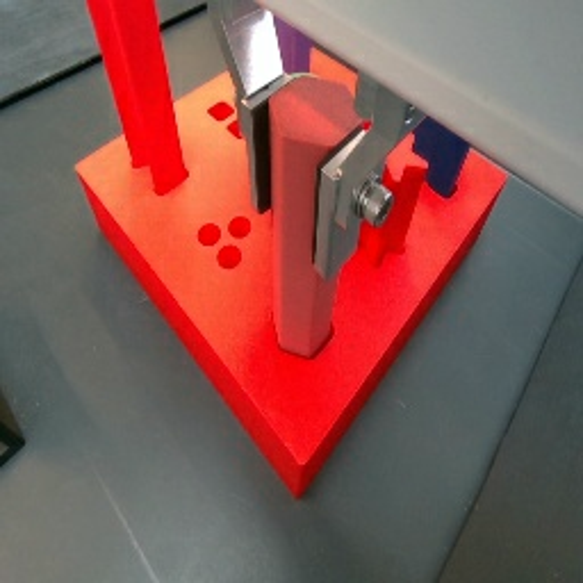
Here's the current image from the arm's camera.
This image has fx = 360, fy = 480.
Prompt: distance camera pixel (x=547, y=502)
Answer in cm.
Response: 17.7 cm or so.

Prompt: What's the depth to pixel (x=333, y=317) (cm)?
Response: Approximately 20.3 cm.

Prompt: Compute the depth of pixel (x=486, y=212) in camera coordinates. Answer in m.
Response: Estimated at 0.262 m.

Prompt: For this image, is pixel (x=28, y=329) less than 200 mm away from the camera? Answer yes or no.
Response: No

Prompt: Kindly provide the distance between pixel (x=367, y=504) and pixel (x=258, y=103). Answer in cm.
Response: It's about 17.1 cm.

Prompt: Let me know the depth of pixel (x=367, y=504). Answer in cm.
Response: I'd estimate 20.4 cm.

